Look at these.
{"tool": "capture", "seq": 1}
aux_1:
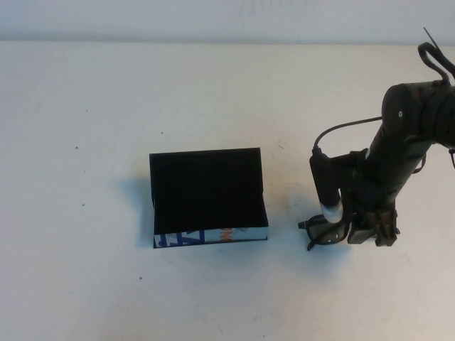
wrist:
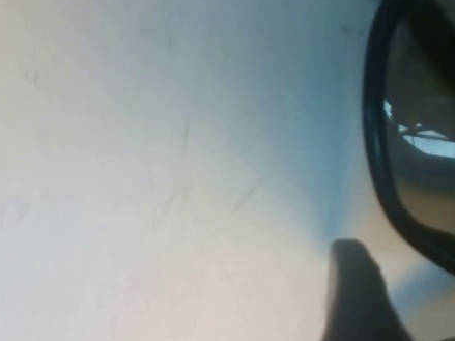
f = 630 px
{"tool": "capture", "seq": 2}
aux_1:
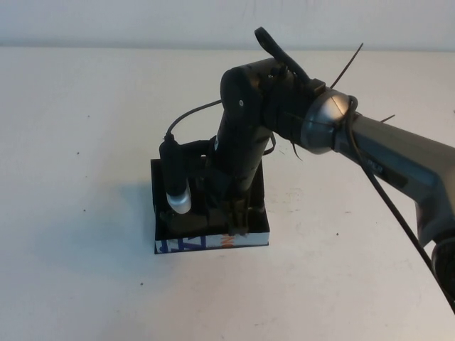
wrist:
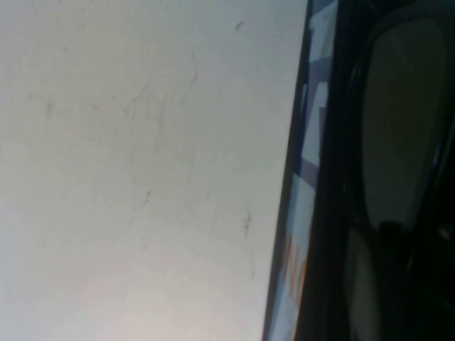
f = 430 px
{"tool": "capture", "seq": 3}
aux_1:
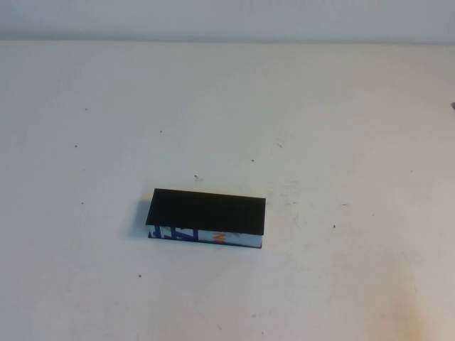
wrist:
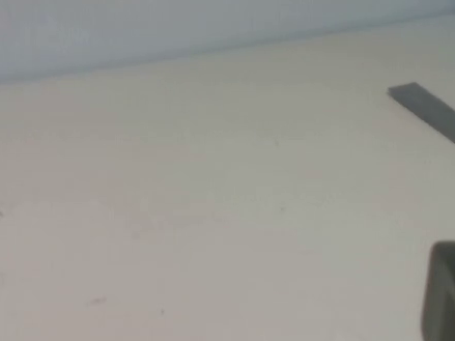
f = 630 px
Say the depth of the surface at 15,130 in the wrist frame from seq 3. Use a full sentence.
The estimated depth of the surface at 15,130 in the wrist frame from seq 3 from the camera is 61.0 cm.
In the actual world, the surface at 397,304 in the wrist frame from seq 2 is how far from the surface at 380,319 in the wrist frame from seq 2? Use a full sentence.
The surface at 397,304 in the wrist frame from seq 2 and the surface at 380,319 in the wrist frame from seq 2 are 0.7 cm apart.
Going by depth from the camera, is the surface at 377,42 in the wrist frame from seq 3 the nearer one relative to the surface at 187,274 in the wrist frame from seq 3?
no
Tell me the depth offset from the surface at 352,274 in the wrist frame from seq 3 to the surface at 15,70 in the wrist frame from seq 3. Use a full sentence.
How much farther the surface at 15,70 in the wrist frame from seq 3 is than the surface at 352,274 in the wrist frame from seq 3 from the camera: 24.9 cm.
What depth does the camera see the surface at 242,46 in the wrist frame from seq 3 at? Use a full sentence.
Looking through the camera, the surface at 242,46 in the wrist frame from seq 3 is about 68.3 cm away.
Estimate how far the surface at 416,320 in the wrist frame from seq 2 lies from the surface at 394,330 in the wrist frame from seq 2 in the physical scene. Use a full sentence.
The surface at 394,330 in the wrist frame from seq 2 and the surface at 416,320 in the wrist frame from seq 2 are 0.6 cm apart.
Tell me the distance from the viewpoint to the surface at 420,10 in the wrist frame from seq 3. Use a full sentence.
Seen from the camera, the surface at 420,10 in the wrist frame from seq 3 lies at a depth of 69.3 cm.
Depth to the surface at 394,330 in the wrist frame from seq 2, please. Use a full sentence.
The surface at 394,330 in the wrist frame from seq 2 has a depth from the camera of 7.0 cm.
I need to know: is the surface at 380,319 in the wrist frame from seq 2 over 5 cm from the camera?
yes
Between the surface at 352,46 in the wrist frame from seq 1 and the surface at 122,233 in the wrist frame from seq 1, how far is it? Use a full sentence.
The vector from the surface at 122,233 in the wrist frame from seq 1 to the surface at 352,46 in the wrist frame from seq 1 has a length of 6.2 cm.
